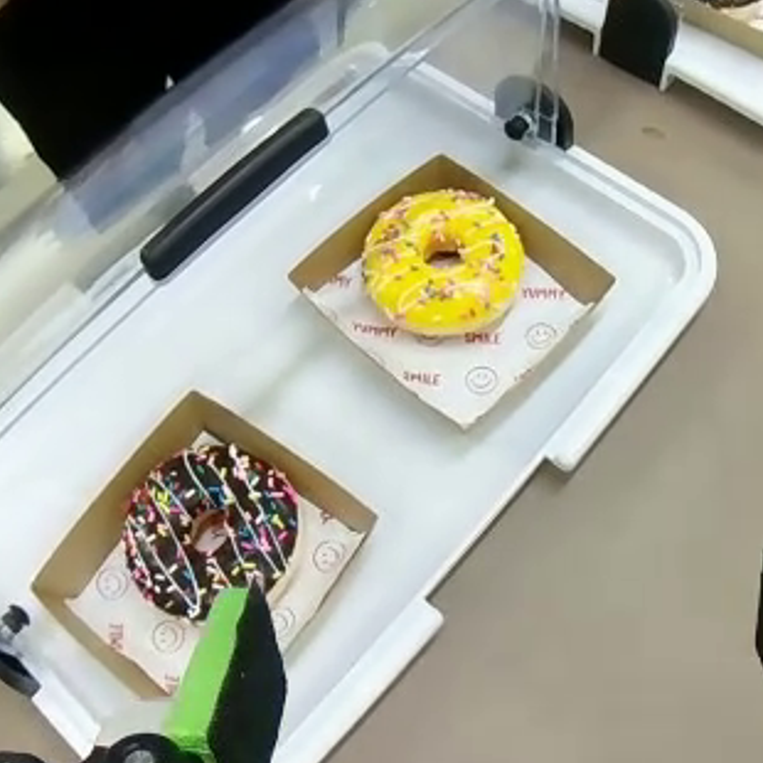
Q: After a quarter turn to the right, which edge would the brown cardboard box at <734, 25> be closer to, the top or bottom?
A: bottom
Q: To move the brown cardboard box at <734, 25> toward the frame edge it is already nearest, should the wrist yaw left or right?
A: left
